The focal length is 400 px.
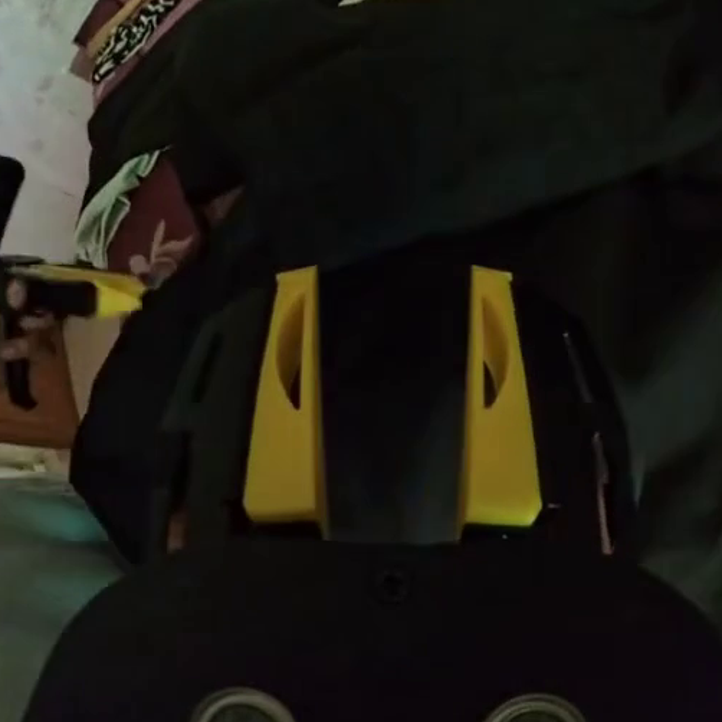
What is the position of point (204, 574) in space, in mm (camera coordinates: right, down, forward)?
(-23, 32, 55)

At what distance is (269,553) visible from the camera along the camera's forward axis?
0.057 metres

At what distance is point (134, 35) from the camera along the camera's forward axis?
0.754 meters

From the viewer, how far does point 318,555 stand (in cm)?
5.6

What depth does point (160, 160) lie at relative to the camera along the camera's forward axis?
46.7 cm

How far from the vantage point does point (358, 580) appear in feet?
0.175

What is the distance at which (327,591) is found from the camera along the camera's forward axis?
52mm

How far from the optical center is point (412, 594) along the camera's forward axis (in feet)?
0.169

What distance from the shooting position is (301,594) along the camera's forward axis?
0.172ft

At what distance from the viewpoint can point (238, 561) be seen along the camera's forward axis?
2.21 inches

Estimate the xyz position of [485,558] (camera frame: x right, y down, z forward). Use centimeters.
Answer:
(1.7, 2.9, 5.4)

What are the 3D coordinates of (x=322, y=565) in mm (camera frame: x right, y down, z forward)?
(-6, 29, 55)
